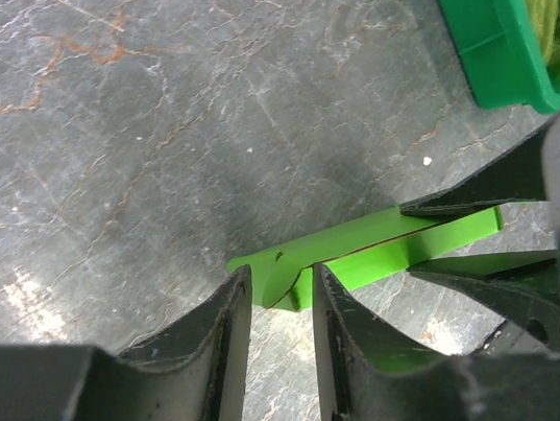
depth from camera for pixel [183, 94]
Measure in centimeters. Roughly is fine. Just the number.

23

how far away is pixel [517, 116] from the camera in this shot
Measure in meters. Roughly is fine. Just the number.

0.34

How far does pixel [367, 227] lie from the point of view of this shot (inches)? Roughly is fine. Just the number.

7

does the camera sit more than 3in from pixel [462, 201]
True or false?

True

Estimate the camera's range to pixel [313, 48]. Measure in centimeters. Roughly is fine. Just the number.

26

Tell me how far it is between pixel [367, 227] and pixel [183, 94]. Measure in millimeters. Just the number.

127

